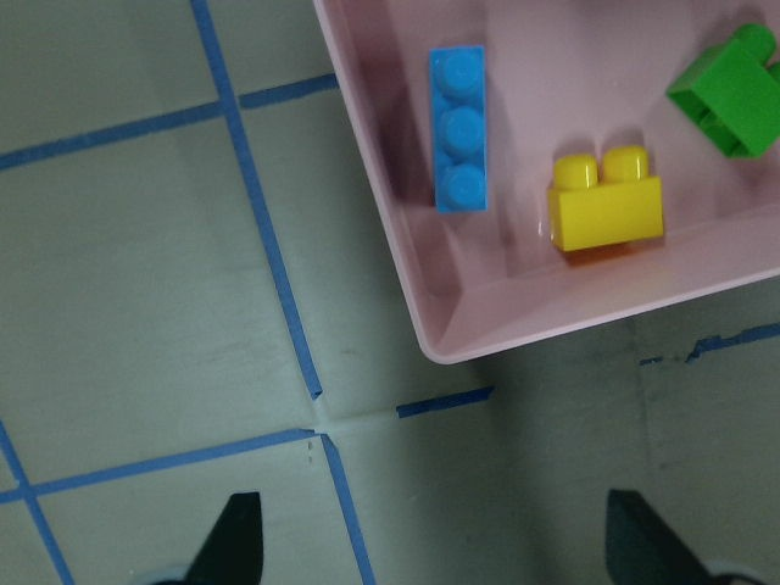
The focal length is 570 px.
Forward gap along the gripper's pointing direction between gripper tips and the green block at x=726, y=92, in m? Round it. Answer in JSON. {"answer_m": 0.20}
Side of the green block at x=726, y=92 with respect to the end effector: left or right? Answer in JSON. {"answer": "right"}
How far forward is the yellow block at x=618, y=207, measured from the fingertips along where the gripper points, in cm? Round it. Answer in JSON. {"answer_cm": 21}
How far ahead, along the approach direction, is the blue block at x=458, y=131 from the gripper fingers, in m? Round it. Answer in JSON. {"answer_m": 0.17}
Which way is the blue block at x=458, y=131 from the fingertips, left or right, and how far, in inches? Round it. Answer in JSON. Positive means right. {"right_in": 1}
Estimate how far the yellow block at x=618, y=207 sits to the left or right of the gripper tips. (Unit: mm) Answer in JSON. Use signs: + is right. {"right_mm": 127}
